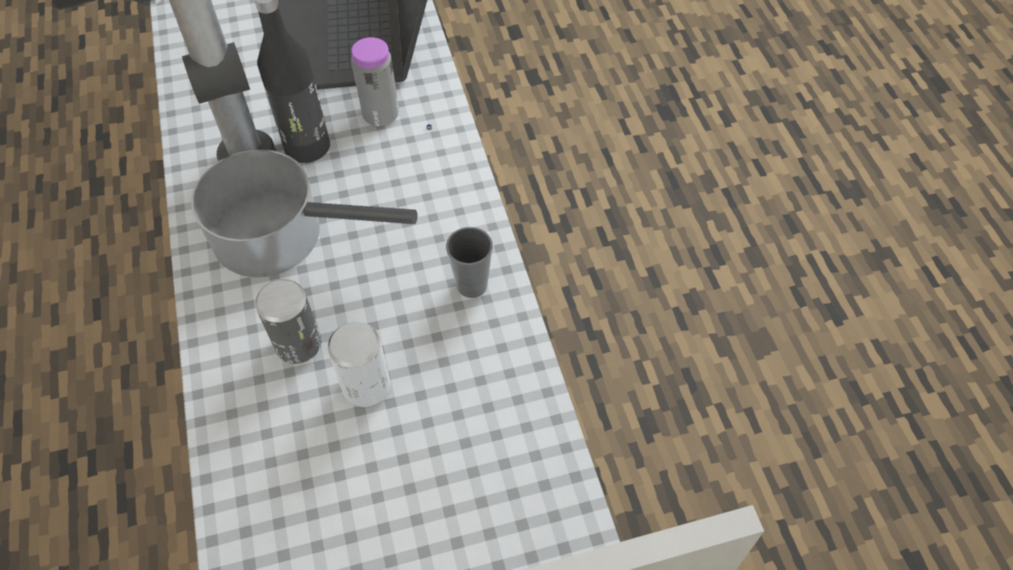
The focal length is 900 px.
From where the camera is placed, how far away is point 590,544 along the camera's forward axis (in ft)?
3.66

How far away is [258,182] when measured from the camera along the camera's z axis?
55.29 inches

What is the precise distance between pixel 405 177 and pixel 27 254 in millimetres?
1280

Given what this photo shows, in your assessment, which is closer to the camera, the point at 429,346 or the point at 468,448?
the point at 468,448

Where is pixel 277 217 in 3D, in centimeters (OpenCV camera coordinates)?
(-35.5, -10.5, 139.5)

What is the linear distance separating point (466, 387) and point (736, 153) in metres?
1.40

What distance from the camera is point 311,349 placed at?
1.24 metres

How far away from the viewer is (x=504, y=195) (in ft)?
7.55

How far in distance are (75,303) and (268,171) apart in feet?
3.34

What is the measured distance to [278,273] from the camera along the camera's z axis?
1.34 meters

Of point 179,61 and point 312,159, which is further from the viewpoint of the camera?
point 179,61

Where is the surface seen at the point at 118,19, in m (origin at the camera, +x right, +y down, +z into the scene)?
(-1.156, -0.790, 2.683)

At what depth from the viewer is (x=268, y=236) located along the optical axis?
126.3 cm

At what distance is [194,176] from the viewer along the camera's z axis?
144.7 cm

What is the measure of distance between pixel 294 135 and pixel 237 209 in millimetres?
145

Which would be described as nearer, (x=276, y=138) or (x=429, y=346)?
(x=429, y=346)

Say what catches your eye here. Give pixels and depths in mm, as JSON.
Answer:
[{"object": "bottle", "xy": [290, 88], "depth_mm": 1324}, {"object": "cup", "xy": [470, 252], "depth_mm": 1300}]

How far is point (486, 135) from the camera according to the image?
241.6 centimetres
